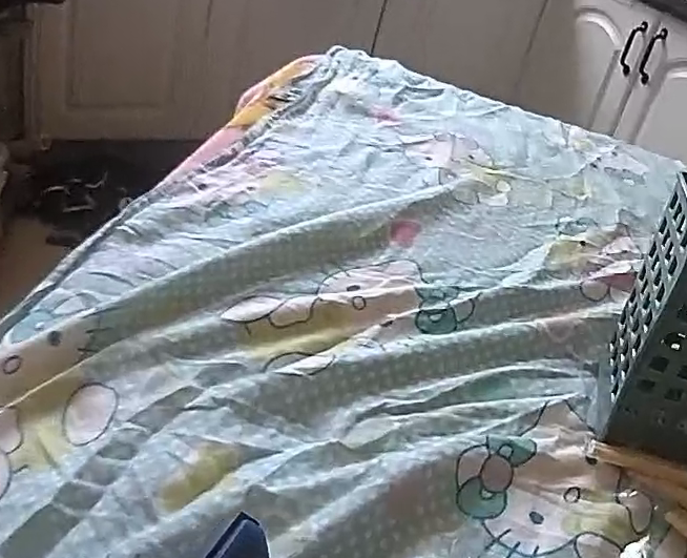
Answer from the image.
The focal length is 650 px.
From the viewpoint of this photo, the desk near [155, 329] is 30.9 cm away.
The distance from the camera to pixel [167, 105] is 149.3 cm.
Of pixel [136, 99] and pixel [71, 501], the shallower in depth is pixel [71, 501].
